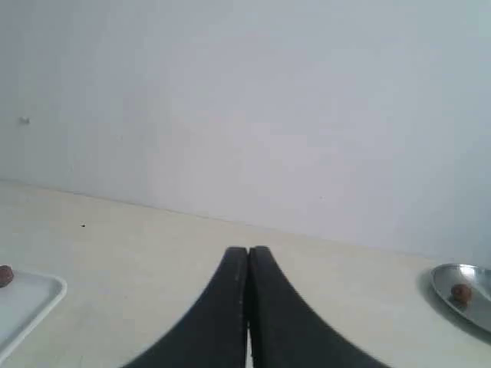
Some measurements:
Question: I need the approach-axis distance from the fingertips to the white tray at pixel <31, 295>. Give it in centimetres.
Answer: 25.1 cm

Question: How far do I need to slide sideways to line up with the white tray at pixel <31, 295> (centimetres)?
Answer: left: 23.5 cm

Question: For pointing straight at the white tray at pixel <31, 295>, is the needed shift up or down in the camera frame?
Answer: down

